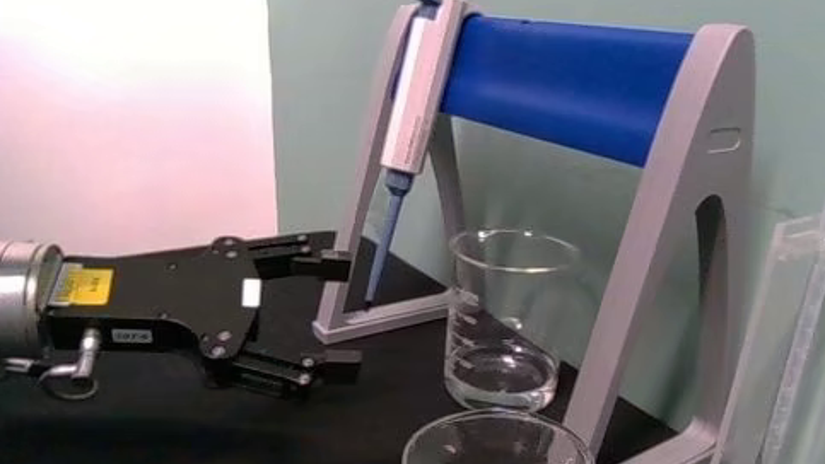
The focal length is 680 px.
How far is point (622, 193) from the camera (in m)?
0.50
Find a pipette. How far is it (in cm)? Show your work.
Location: (432, 33)
Endpoints: (387, 134), (427, 142)
Size in the image = √((427 − 387)² + (142 − 134)²) = 41 px
Physical size ≈ 2.9 cm
Depth = focal length × physical size / size in the image = 680 × 2.9 / 41 = 48.1 cm
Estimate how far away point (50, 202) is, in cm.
94.4
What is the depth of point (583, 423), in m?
0.36
